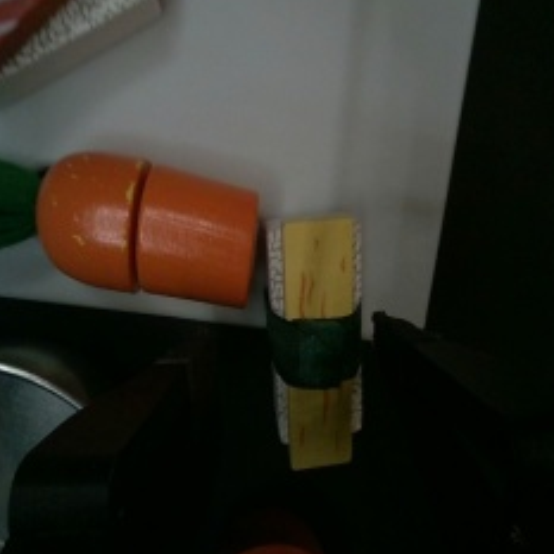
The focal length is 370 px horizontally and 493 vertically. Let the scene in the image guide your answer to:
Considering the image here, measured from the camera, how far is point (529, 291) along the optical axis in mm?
184

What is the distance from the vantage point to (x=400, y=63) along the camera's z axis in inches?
6.22

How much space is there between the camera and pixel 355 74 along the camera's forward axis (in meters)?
0.157

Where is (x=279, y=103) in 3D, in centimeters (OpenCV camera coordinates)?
(0.1, -5.5, 15.7)

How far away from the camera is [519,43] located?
16.2 centimetres

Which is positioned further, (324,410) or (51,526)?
(324,410)

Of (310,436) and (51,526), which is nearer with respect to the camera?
(51,526)

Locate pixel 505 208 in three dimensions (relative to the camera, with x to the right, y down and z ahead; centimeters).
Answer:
(10.9, -2.5, 17.5)

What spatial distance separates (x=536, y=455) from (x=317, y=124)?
0.121 metres

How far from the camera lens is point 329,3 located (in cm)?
15.2

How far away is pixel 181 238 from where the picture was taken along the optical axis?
0.132 metres

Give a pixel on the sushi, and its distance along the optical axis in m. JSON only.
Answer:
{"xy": [312, 331], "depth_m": 0.143}

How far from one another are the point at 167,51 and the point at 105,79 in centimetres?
2.6

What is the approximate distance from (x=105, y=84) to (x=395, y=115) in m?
0.120

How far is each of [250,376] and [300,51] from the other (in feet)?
0.363

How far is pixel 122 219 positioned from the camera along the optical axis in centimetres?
12.9

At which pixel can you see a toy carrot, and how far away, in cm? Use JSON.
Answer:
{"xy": [148, 224], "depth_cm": 13.0}

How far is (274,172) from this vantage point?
162 millimetres

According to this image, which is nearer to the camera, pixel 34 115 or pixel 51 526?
pixel 51 526
